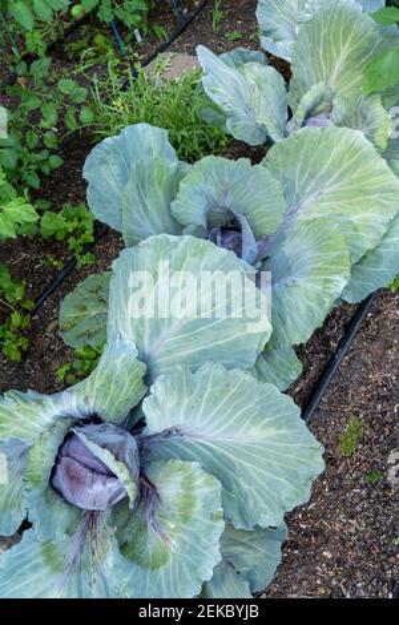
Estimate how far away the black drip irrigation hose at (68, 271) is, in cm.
262.1
